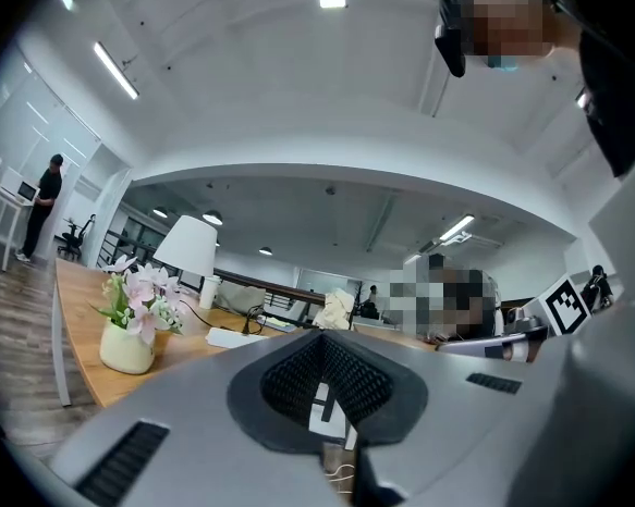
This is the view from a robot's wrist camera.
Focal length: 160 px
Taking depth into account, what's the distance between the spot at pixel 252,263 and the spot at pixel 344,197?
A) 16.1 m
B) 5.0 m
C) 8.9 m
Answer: B
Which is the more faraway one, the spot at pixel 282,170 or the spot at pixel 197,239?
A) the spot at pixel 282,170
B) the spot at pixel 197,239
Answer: A
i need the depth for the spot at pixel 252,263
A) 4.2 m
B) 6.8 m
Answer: B
